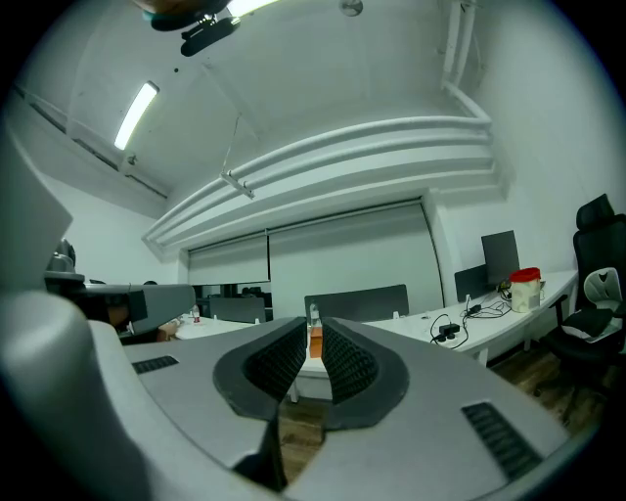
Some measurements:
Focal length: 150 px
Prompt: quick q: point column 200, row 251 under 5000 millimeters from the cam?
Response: yep

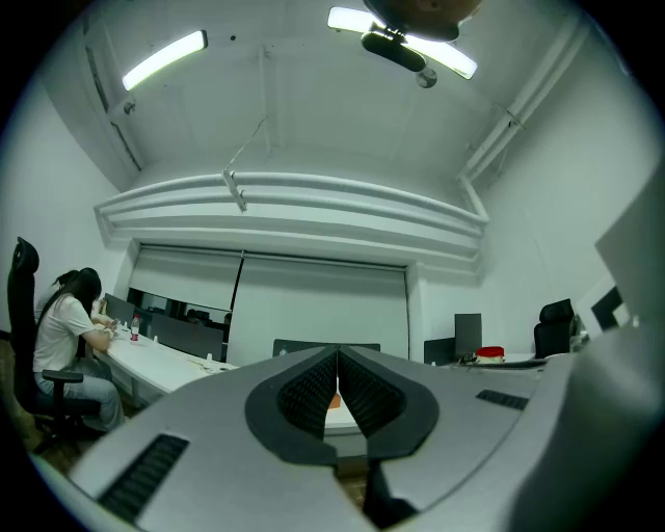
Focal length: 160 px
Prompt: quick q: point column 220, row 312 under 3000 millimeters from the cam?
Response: yep

